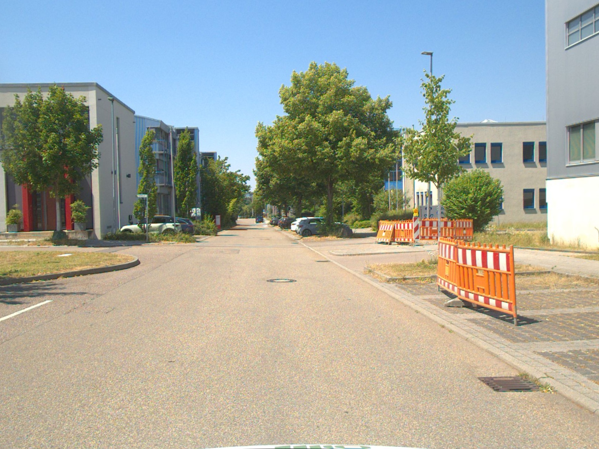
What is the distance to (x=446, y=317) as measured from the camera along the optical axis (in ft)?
31.8

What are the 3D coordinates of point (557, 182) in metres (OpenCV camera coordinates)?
(12.96, -2.03, 30.55)

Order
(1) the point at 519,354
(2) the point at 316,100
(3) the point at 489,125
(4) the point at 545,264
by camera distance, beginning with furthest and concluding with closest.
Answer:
(3) the point at 489,125
(2) the point at 316,100
(4) the point at 545,264
(1) the point at 519,354

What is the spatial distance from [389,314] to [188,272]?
31.5 ft

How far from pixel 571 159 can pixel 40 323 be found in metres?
26.8

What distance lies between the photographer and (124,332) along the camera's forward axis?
348 inches

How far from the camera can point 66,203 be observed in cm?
3845

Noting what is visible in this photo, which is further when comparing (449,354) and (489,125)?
(489,125)

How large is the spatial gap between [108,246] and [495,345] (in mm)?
31090

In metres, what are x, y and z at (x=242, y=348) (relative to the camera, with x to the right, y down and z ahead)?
(-0.72, 1.49, 7.62)

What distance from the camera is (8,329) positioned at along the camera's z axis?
355 inches

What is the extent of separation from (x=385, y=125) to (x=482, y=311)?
32.6 metres

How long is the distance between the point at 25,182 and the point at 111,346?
29.1 meters

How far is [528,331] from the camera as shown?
841cm

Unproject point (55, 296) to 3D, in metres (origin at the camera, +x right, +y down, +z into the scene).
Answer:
(-5.21, 1.48, 12.87)

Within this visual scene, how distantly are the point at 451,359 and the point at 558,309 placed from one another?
13.0ft

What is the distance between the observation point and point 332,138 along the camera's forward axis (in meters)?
39.5

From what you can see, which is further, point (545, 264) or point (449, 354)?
point (545, 264)

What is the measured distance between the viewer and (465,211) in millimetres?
33744

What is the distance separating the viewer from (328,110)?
1582 inches

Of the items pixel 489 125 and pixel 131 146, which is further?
pixel 131 146

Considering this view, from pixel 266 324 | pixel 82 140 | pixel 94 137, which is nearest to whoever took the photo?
pixel 266 324

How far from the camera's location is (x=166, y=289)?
14301 millimetres
